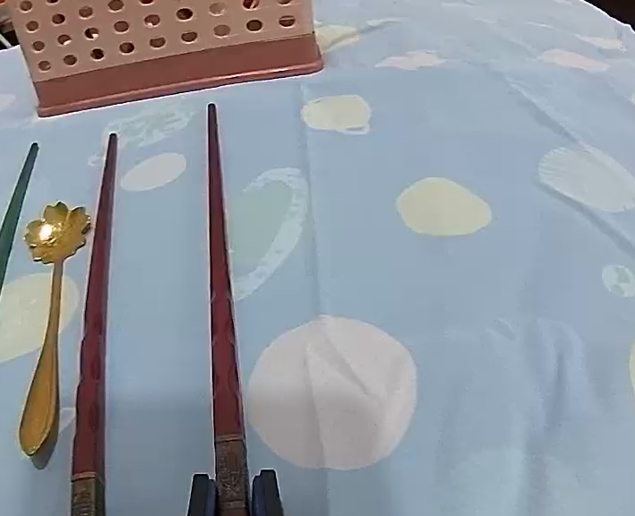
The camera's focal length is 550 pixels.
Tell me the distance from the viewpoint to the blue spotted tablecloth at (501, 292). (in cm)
roughly 16cm
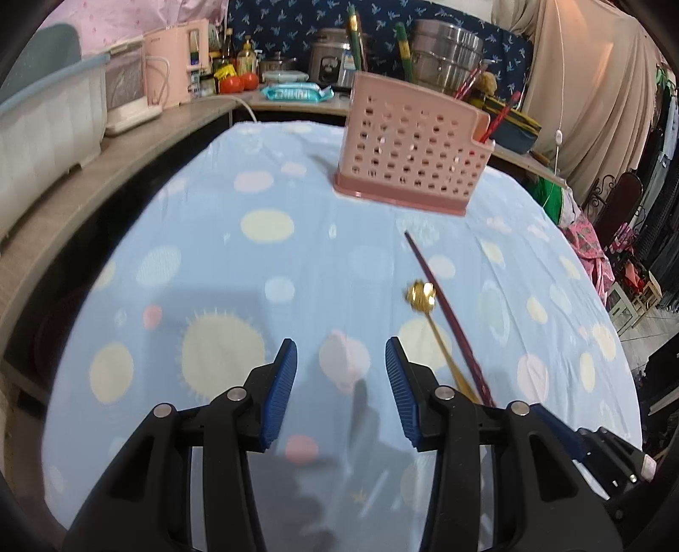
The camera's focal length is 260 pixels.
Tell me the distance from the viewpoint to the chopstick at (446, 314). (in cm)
roughly 21cm
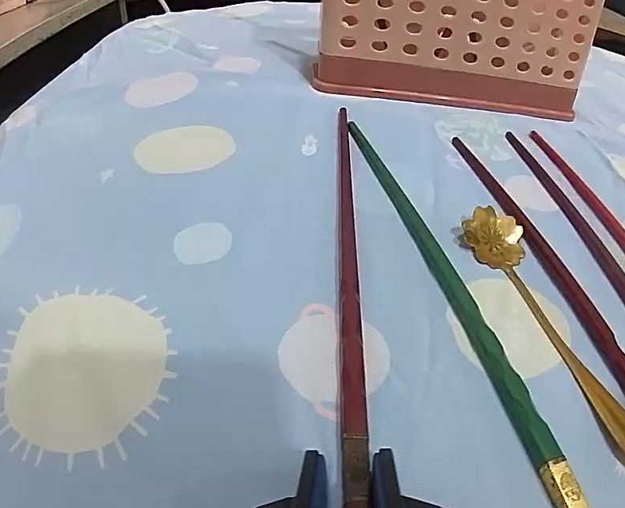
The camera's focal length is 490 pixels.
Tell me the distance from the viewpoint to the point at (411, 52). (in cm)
roughly 28cm
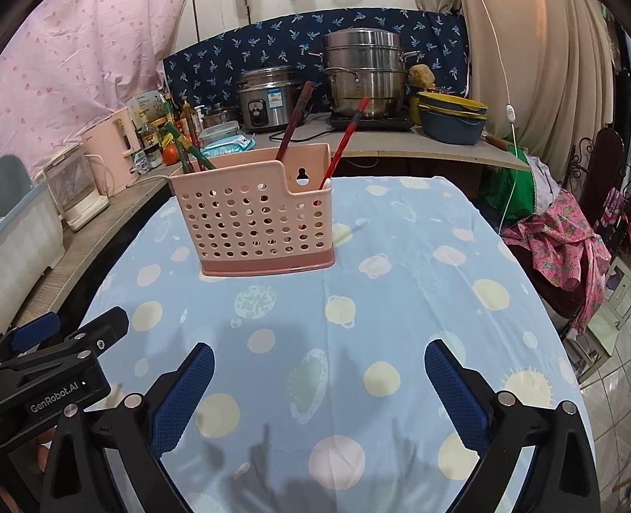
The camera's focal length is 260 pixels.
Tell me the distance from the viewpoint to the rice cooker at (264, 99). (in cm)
roughly 80cm
